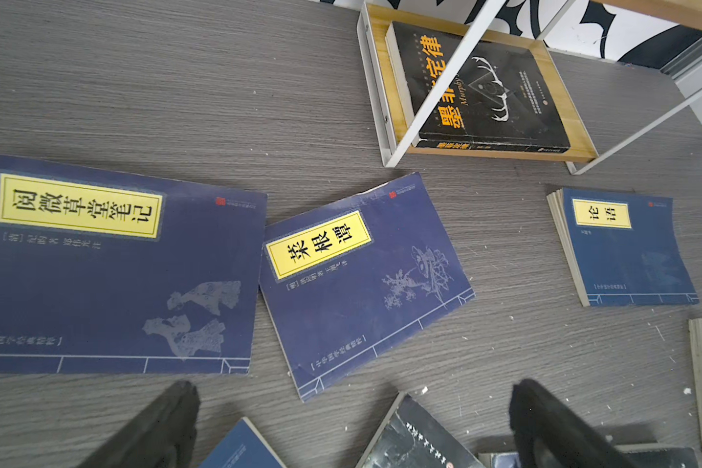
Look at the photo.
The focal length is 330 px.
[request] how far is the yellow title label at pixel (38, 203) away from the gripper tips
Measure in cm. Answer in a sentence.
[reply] The yellow title label at pixel (38, 203) is located 25.1 centimetres from the end effector's fingertips.
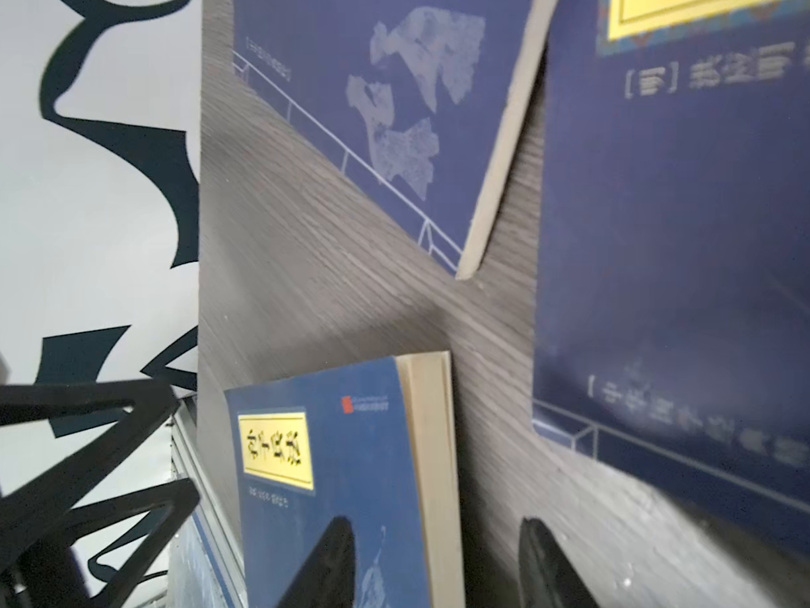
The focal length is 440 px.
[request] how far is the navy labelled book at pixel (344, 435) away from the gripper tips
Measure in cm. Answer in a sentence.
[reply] The navy labelled book at pixel (344, 435) is located 7.5 centimetres from the end effector's fingertips.
